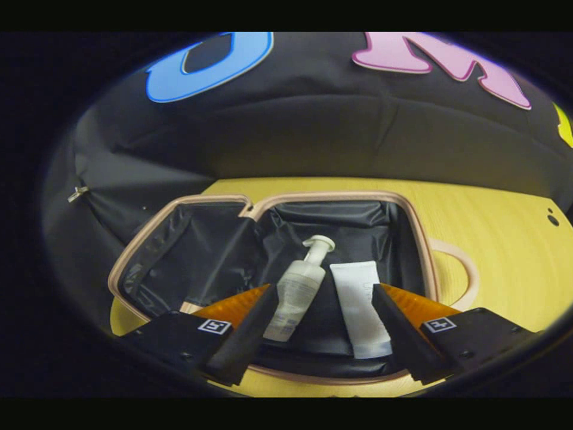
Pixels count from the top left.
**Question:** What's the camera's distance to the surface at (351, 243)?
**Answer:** 24.7 cm

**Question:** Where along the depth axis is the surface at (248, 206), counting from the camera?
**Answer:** 27.4 cm

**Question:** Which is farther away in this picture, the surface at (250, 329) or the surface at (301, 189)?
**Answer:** the surface at (301, 189)

